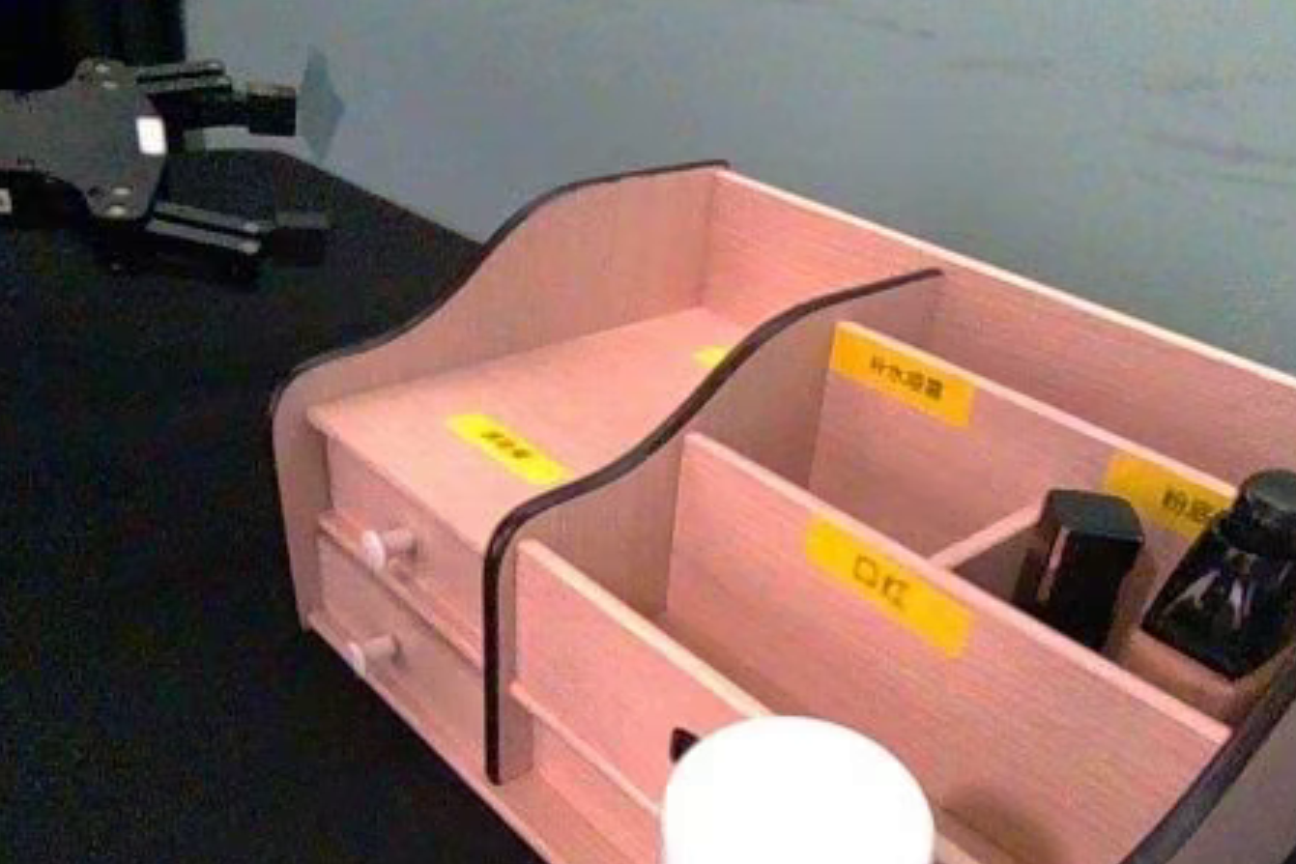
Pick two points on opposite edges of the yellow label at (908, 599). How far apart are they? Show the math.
Real size ~ 4.9 cm
Edges: (809, 530), (966, 640)
Apparent size = sqrt((966 - 809)**2 + (640 - 530)**2) = 192 px
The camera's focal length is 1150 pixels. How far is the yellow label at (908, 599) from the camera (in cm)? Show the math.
Distance = focal length * real size / apparent size = 1150 * 4.9 / 192 = 29.3 cm
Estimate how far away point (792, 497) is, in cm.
29.1
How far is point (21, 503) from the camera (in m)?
0.454
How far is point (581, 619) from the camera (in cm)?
28.1
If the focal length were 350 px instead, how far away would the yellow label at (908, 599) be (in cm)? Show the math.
Distance = focal length * real size / apparent size = 350 * 4.9 / 192 = 8.9 cm
